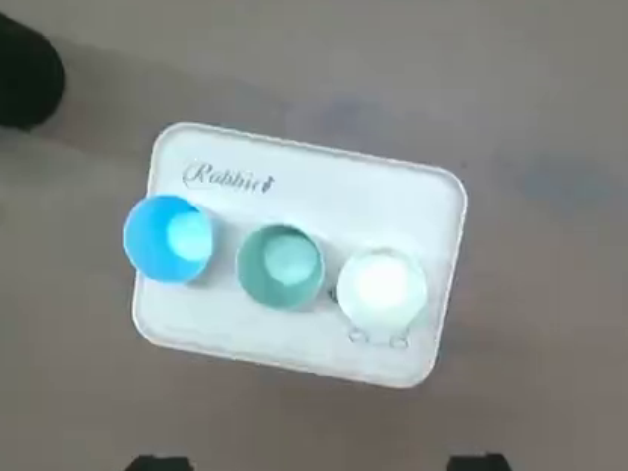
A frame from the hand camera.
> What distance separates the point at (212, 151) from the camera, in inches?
23.0 inches.
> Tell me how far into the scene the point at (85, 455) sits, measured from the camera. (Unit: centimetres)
61.4 centimetres.
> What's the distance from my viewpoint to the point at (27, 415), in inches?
24.2 inches.
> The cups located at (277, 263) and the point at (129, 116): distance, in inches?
8.0 inches.
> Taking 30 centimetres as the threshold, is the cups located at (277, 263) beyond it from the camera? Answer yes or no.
Yes.
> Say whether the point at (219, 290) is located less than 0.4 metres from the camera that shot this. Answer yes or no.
No.
